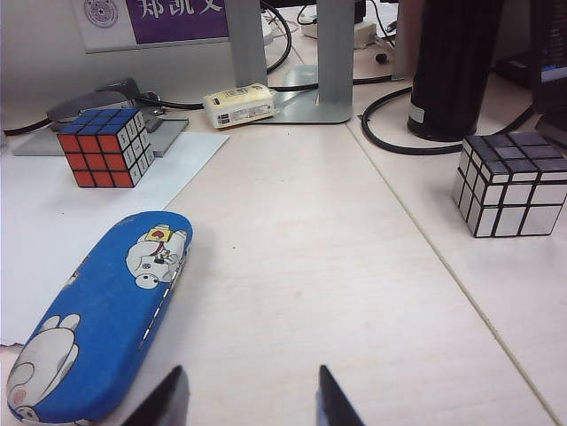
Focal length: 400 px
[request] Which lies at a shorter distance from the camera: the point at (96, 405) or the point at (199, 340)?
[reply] the point at (96, 405)
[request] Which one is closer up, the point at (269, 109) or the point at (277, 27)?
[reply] the point at (269, 109)
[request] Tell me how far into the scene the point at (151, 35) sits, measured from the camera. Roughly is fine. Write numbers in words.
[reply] four hundred ninety-eight millimetres
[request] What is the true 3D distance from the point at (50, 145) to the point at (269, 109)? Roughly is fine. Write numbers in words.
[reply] two hundred sixty-six millimetres
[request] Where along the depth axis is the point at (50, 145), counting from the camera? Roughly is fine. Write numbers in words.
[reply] four hundred eighty-three millimetres
